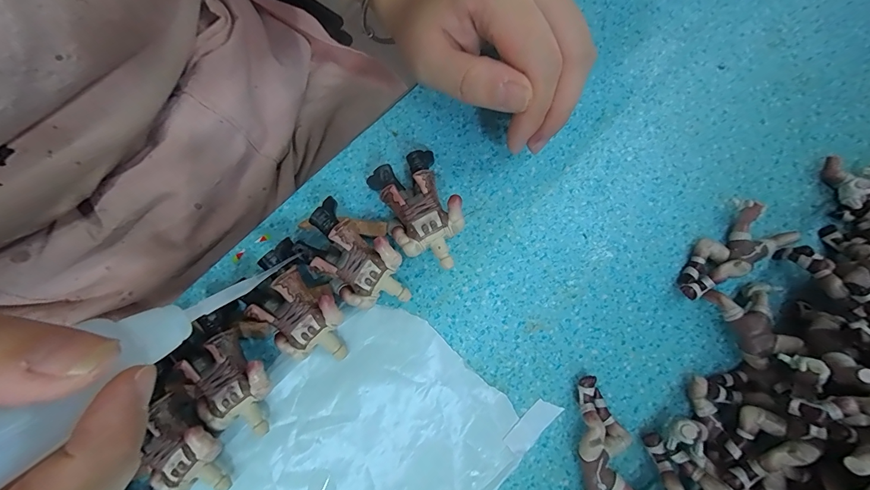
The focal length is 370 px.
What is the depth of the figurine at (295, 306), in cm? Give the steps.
Opposite edges: (260, 258), (344, 357)
Physical span ~ 6.1 cm
Span in pixels = sqrt((344 - 260)**2 + (357 - 258)**2) = 130 px
Depth = focal length * physical span / span in pixels = 370 * 6.1 / 130 = 17.4 cm
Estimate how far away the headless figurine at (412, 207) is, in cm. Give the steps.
Opposite edges: (377, 167), (451, 267)
Physical span ~ 6.3 cm
Span in pixels = sqrt((451 - 377)**2 + (267 - 167)**2) = 124 px
Depth = focal length * physical span / span in pixels = 370 * 6.3 / 124 = 18.8 cm
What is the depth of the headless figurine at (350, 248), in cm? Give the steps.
Opposite edges: (315, 209), (407, 301)
Physical span ~ 6.4 cm
Span in pixels = sqrt((407 - 315)**2 + (301 - 209)**2) = 130 px
Depth = focal length * physical span / span in pixels = 370 * 6.4 / 130 = 18.2 cm
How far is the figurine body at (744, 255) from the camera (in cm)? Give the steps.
Opposite edges: (691, 300), (795, 231)
Physical span ~ 6.4 cm
Span in pixels = sqrt((795 - 691)**2 + (300 - 231)**2) = 125 px
Depth = focal length * physical span / span in pixels = 370 * 6.4 / 125 = 18.9 cm
